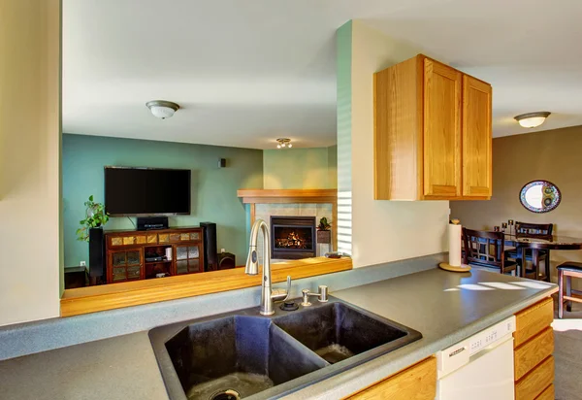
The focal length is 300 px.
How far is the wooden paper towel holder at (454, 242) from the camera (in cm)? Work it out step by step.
Edge pixels: (458, 219), (444, 270)
Real span ≈ 35.5 cm
Apparent span = √((458 − 444)² + (270 − 219)²) = 53 px
Depth = focal length × real span ÷ apparent span = 300 × 35.5 ÷ 53 = 200.9 cm
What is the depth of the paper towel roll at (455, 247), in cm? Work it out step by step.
Edge pixels: (455, 224), (454, 266)
Real span ≈ 29.0 cm
Apparent span = √((455 − 454)² + (266 − 224)²) = 42 px
Depth = focal length × real span ÷ apparent span = 300 × 29.0 ÷ 42 = 207.1 cm
